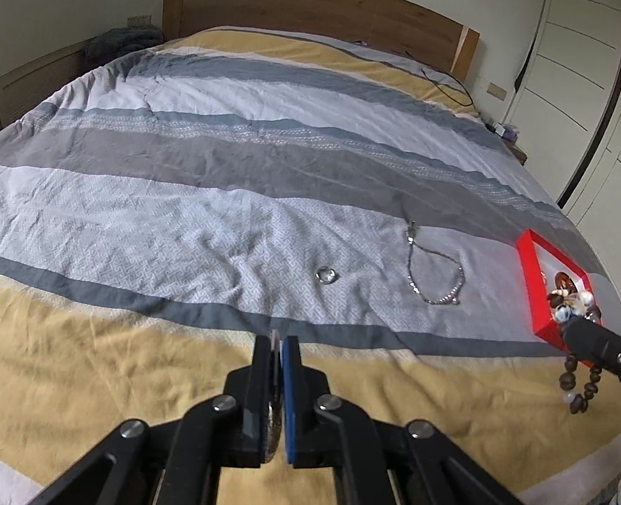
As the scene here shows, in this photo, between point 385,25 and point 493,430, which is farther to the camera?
point 385,25

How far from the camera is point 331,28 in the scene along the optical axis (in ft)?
4.326

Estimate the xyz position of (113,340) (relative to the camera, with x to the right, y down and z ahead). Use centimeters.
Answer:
(-16.1, 7.2, 19.9)

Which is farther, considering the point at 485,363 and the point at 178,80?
the point at 178,80

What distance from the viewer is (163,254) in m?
0.272

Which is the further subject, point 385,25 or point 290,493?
point 385,25

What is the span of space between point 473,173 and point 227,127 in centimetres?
55.0

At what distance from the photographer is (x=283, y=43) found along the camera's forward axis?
3.580 ft

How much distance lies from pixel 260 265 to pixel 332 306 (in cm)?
8.2

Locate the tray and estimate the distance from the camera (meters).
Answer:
(530, 279), 0.374 meters

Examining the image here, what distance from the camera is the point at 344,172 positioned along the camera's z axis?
1.472ft

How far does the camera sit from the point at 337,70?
3.523ft

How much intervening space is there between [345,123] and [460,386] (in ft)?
1.833

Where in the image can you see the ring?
(325, 274)

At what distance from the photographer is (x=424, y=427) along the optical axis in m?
0.065

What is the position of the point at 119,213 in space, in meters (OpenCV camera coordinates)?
(-0.222, -0.049, 0.295)

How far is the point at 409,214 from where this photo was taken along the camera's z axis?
0.418m

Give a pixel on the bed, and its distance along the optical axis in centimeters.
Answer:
(233, 172), 39.7 centimeters

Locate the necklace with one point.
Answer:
(434,269)

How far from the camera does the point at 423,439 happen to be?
0.196 feet

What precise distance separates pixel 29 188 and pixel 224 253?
329 mm
